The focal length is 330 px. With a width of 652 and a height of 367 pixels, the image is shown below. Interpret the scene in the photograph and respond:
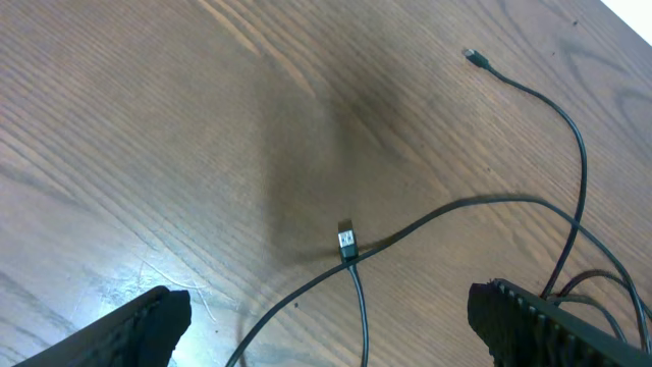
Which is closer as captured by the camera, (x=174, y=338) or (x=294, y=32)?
(x=174, y=338)

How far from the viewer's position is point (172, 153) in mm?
262

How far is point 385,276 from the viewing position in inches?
11.51

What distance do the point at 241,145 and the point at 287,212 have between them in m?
0.068

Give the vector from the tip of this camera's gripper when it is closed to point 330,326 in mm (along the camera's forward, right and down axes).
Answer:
(179, 2, 85)

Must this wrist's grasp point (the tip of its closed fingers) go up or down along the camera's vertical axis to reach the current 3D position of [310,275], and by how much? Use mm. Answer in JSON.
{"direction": "down", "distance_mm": 42}

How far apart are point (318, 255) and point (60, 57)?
0.832ft

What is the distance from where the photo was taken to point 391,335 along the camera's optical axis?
0.286 m

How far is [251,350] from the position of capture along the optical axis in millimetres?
257

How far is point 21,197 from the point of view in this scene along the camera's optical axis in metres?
0.233

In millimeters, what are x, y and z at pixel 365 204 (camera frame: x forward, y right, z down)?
(297, 33, 18)

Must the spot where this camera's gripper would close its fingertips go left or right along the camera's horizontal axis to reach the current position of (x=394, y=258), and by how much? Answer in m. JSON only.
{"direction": "right", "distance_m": 0.060}

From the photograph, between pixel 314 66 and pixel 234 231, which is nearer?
pixel 234 231

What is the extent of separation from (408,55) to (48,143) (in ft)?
1.036

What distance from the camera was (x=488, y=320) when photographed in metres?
0.090

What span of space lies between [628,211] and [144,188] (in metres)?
0.502

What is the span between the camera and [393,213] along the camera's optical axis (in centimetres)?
30.3

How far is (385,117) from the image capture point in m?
0.314

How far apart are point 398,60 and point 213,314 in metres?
0.283

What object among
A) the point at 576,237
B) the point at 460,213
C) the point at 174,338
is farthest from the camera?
the point at 576,237

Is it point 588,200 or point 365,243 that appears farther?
point 588,200

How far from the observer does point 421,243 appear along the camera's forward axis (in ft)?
1.003

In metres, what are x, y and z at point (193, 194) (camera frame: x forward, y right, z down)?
(0.261, -0.108, 0.008)

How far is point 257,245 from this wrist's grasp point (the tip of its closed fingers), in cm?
18.3

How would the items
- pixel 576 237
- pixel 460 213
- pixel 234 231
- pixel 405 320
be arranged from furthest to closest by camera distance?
pixel 576 237 > pixel 460 213 > pixel 405 320 > pixel 234 231

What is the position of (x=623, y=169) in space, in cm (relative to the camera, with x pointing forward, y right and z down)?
(38.4, 34.6, -1.7)

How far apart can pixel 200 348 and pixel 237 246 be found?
0.080 metres
